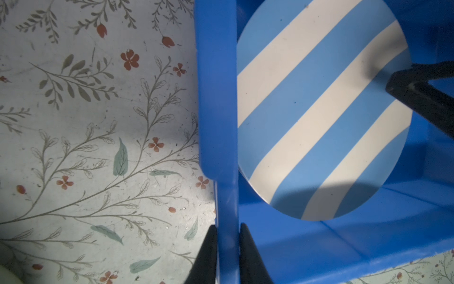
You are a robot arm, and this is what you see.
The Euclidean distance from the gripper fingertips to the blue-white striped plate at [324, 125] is 12.6 centimeters.
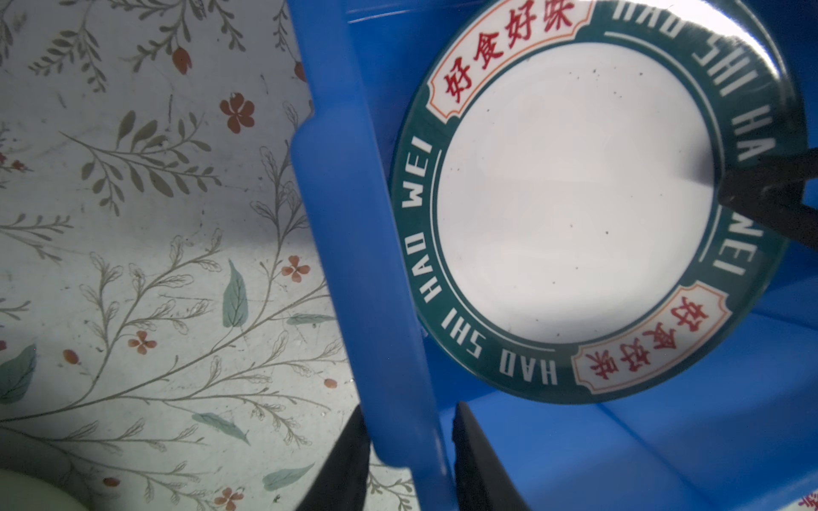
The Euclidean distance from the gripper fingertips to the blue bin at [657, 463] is 12.2 centimeters.
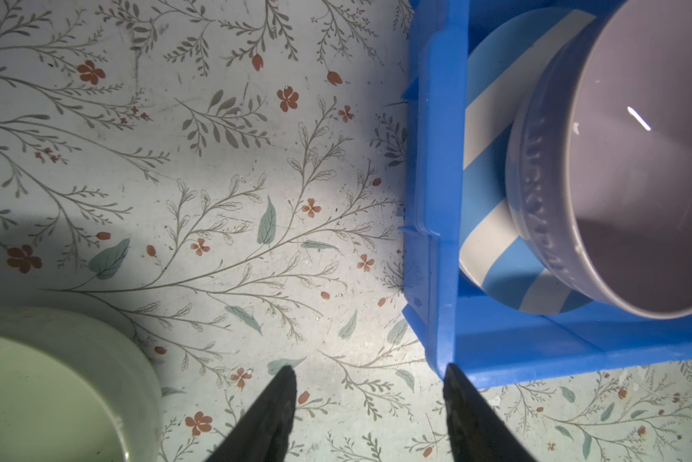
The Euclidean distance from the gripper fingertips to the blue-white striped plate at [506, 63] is 20.4 centimeters.
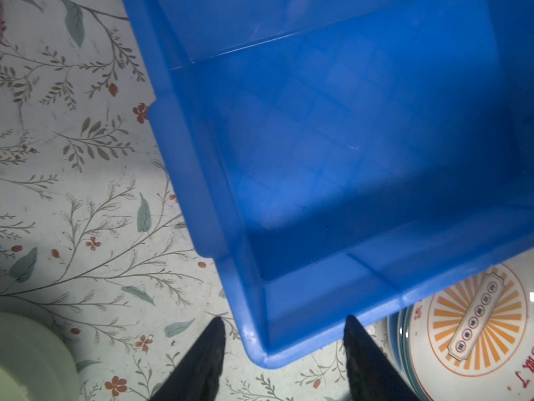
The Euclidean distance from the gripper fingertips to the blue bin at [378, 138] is 21.3 centimeters.
